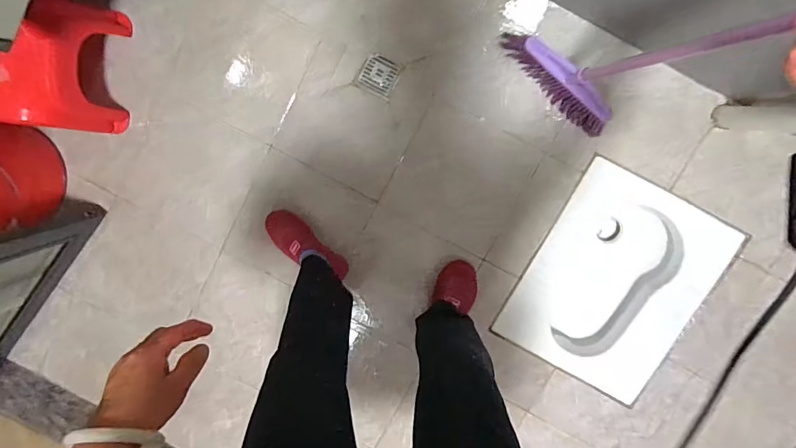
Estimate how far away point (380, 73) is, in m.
1.076
